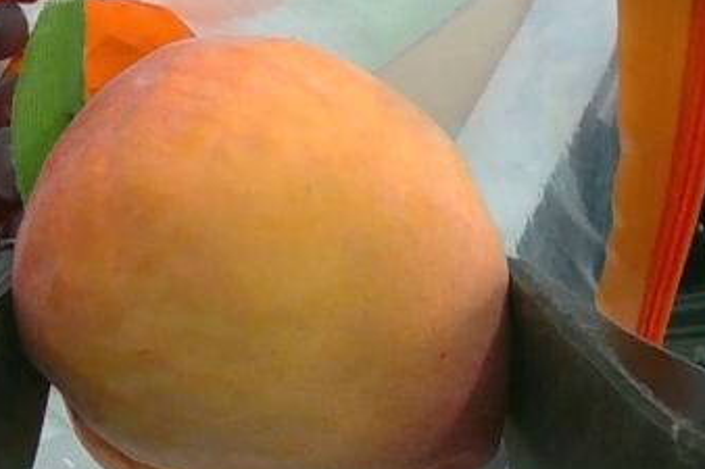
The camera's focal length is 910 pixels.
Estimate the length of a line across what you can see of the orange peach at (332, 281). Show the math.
Physical size ≈ 6.6 cm
Edges: (13, 281), (507, 281)
Size in the image = 507 − 13 = 494 px
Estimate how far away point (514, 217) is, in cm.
42.4
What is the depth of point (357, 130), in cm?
11.4
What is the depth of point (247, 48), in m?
0.12
